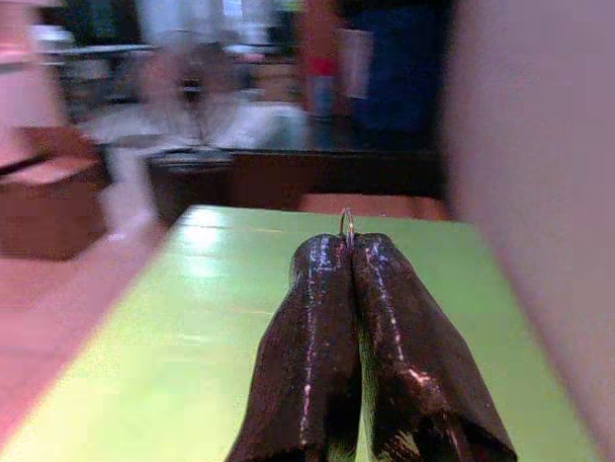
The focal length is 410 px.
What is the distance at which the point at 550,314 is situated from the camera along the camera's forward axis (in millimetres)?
401

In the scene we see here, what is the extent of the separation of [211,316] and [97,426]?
0.469 ft

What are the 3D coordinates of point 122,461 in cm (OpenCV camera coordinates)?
(-13.6, 17.0, 30.3)

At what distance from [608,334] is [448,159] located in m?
0.606

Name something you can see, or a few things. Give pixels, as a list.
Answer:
- key ring (345, 224)

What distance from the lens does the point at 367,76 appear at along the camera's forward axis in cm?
100.7

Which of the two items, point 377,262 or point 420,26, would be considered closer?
point 377,262

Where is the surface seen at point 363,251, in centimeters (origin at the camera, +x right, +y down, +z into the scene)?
(1.2, 0.4, 8.4)

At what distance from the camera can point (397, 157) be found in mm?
887

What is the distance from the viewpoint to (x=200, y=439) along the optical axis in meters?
0.317

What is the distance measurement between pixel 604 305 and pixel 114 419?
0.398 metres

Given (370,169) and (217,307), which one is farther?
(370,169)

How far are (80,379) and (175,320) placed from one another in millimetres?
99

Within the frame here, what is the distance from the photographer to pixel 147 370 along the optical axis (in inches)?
14.79

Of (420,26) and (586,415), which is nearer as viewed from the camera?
(586,415)

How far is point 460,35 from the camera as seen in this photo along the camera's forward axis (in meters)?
0.807

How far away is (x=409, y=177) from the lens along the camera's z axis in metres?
0.903

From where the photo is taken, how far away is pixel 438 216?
2.693ft
